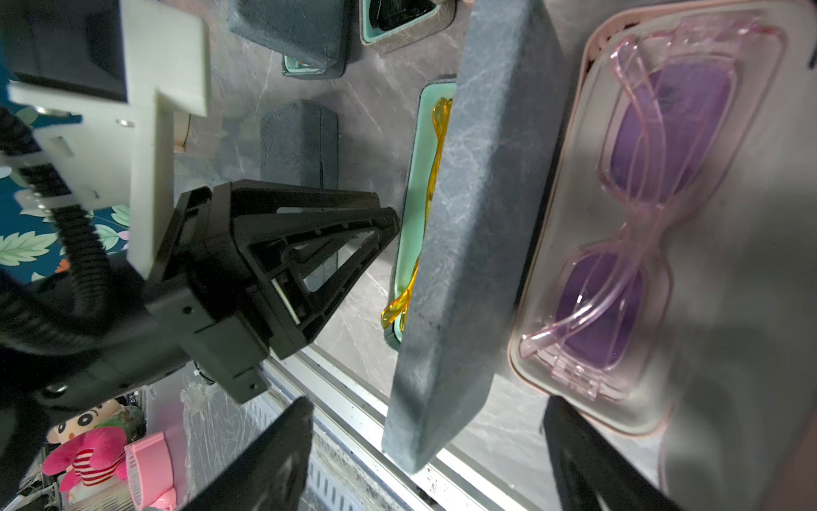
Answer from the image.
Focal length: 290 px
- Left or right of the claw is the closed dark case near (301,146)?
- Left, that's it.
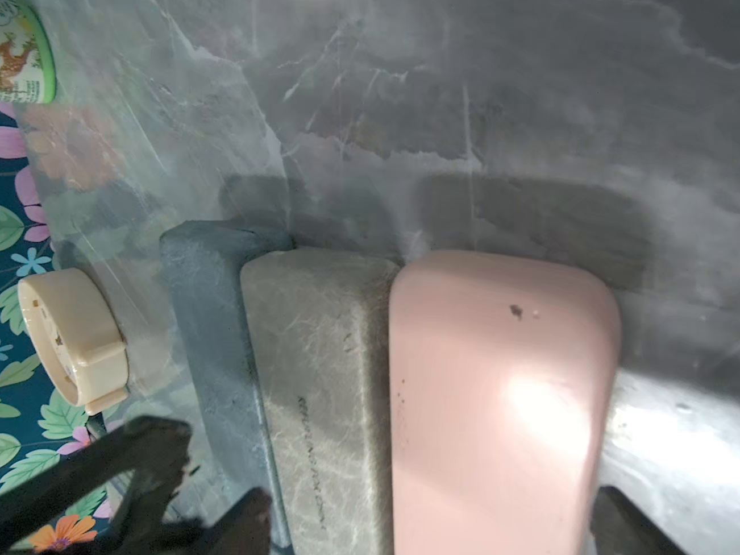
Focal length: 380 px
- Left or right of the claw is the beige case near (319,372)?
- Left, that's it.
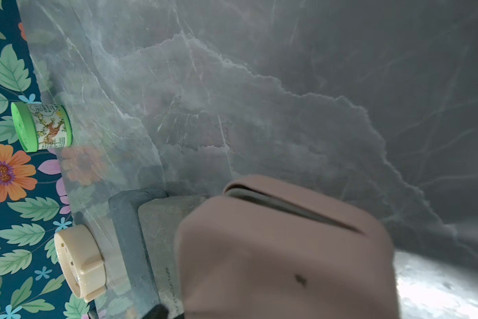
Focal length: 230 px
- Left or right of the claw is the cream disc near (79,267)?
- Left, that's it.
